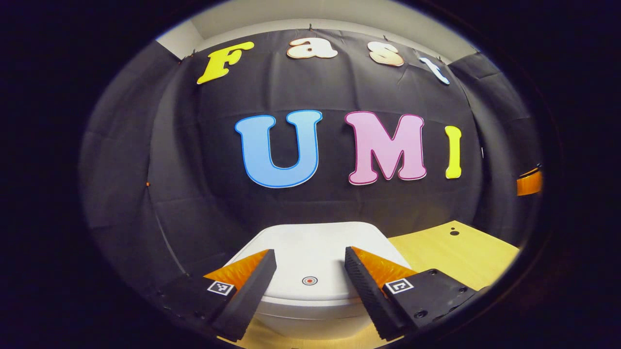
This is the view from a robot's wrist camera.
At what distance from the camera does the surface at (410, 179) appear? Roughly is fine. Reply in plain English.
Around 0.55 metres.
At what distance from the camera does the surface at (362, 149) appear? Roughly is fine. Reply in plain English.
Around 0.55 metres.
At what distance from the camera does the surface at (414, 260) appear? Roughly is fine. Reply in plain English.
Around 0.42 metres.
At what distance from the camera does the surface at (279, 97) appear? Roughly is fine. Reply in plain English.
Around 0.51 metres.
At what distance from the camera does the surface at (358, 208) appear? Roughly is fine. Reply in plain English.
Around 0.60 metres.
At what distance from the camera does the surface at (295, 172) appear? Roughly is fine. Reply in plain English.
Around 0.57 metres.
